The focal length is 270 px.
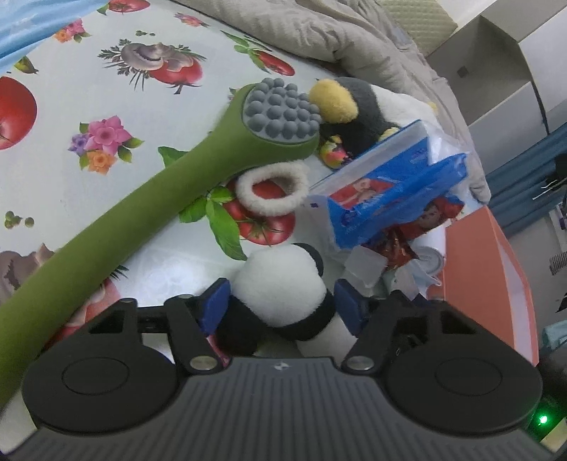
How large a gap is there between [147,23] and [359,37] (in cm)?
35.5

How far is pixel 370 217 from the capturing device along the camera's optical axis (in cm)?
19.3

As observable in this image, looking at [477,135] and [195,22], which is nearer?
[195,22]

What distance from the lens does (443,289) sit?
0.297 metres

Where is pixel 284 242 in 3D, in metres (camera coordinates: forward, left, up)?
(0.226, -0.002, -0.016)

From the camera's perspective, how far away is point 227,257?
19.2cm

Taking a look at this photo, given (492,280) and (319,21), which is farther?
(319,21)

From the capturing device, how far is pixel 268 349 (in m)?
0.175

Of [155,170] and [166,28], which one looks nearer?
[155,170]

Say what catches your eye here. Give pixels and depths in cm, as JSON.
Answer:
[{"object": "flowered tablecloth", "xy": [106, 71], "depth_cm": 18.7}, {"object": "panda plush", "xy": [283, 287], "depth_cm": 15.0}]

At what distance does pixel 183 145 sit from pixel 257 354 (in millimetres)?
177

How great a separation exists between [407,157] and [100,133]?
252 mm

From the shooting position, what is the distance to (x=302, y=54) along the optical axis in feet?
1.301

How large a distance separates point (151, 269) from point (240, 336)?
0.071 metres

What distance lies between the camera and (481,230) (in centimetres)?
28.8

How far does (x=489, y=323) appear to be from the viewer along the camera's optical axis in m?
0.210

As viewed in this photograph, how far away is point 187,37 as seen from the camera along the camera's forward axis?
10.41 inches

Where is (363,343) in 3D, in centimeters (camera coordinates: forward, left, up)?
(6.7, -2.3, -3.4)
